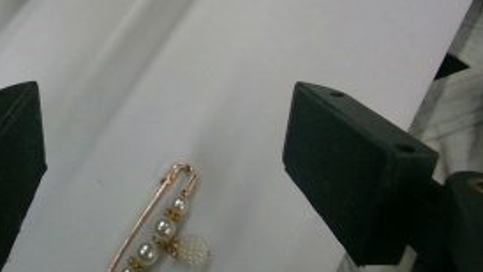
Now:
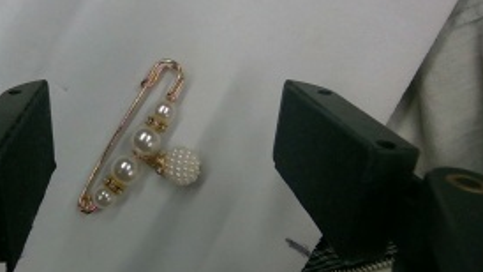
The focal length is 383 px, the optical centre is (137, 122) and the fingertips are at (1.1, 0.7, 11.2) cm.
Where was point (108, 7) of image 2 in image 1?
[136, 119]
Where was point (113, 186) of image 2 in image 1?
[136, 265]
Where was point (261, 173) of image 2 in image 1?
[262, 260]
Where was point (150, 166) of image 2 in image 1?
[167, 251]
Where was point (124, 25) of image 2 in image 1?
[148, 134]
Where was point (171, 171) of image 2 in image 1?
[184, 255]
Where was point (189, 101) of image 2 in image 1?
[199, 198]
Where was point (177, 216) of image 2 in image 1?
out of view
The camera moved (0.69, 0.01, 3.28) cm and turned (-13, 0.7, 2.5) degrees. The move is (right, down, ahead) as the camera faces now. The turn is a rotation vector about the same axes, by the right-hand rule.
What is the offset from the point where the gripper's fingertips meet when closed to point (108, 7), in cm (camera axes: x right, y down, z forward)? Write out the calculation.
Match in image 1: (136, 119)
Lens distortion: small
With the camera's turn undone = (136, 119) rotated by (13, -0.7, -2.5) degrees = (129, 31)
Disparity in y = 31 - 7 = 24 px
Pixels from centre = 31 - 122 = -91 px
Depth = (focal length × move down - pixels from centre × move ahead) / disparity = (383 × 0.01 - (-91) × 3.28) / 24 = (3.83 - (-298.48)) / 24 = 302.31 / 24 = 12.6 cm
Right of the camera = (x - centre x) × depth / focal length = (108 - 137) × 12.6 / 383 = -1.0 cm
Down from the camera = (y - centre y) × depth / focal length = (7 - 122) × 12.6 / 383 = -3.8 cm
Offset = (right, down, depth) - fingertips = (-1.0, -3.8, 12.6) - (1.1, 0.7, 11.2) = (-2.1, -4.5, 1.4) cm
Is that point where the fingertips would close? no
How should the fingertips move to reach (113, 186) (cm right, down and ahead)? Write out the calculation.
Match in image 1: (136, 265)
Lens distortion: small
With the camera's turn undone = (136, 265) rotated by (13, -0.7, -2.5) degrees = (136, 172)
Disparity in x = 136 - 113 = 23 px
Pixels from centre = 136 - 137 = -1 px
Depth = (focal length × move right - pixels from centre × move ahead) / disparity = (383 × 0.69 - (-1) × 3.28) / 23 = (264.27 - (-3.28)) / 23 = 267.55 / 23 = 11.6 cm
Right of the camera = (x - centre x) × depth / focal length = (113 - 137) × 11.6 / 383 = -0.7 cm
Down from the camera = (y - centre y) × depth / focal length = (186 - 122) × 11.6 / 383 = 1.9 cm
Offset = (right, down, depth) - fingertips = (-0.7, 1.9, 11.6) - (1.1, 0.7, 11.2) = (-1.8, 1.2, 0.4) cm
Is that point where the fingertips would close? maybe
